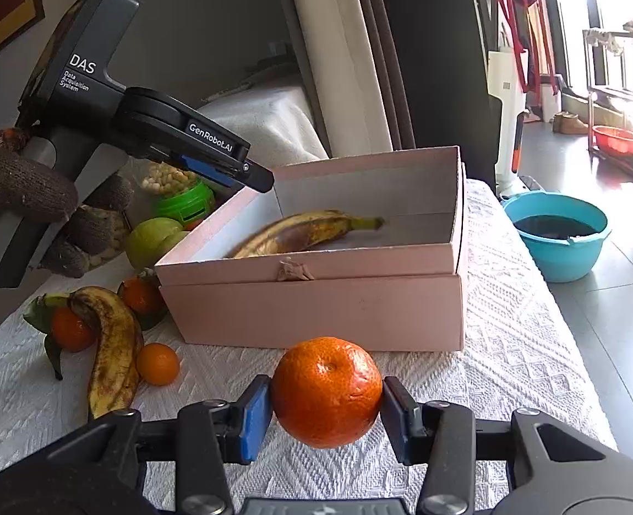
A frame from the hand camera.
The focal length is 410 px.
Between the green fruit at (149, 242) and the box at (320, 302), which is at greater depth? green fruit
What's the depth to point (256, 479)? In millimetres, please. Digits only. 176
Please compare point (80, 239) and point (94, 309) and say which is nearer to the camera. point (80, 239)
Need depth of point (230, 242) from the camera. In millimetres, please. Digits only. 351
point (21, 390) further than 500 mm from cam No.
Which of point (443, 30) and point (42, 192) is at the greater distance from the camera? point (443, 30)
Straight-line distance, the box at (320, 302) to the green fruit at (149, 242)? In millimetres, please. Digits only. 239
